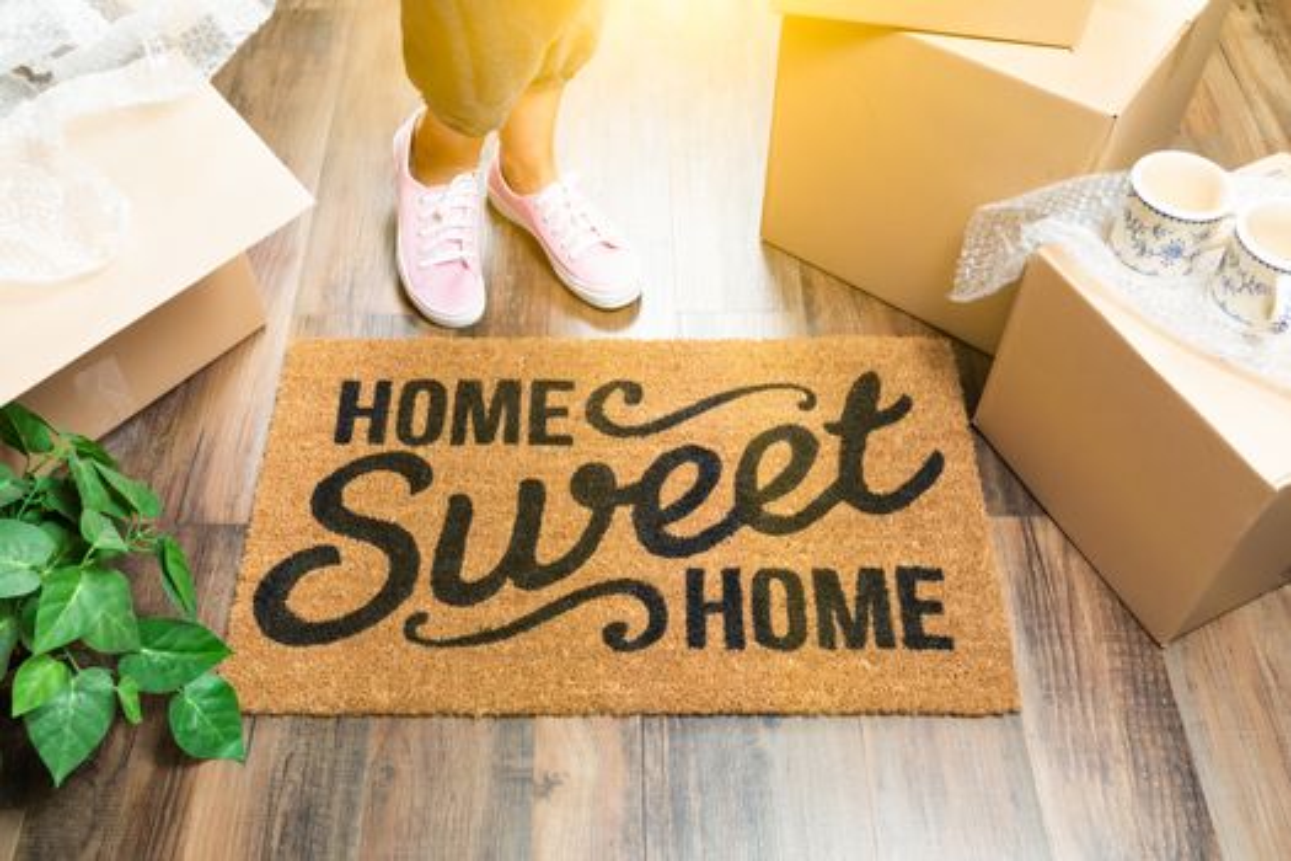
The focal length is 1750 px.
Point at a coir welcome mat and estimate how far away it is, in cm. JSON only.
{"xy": [620, 532], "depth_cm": 169.5}
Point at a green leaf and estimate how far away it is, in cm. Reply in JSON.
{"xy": [72, 722], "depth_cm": 149.0}
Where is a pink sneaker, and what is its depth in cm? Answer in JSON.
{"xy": [438, 239], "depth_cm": 187.4}
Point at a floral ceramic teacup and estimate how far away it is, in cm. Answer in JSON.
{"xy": [1171, 212], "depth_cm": 153.1}
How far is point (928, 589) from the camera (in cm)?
166.3
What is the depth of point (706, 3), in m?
2.222
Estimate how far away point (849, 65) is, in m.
1.700
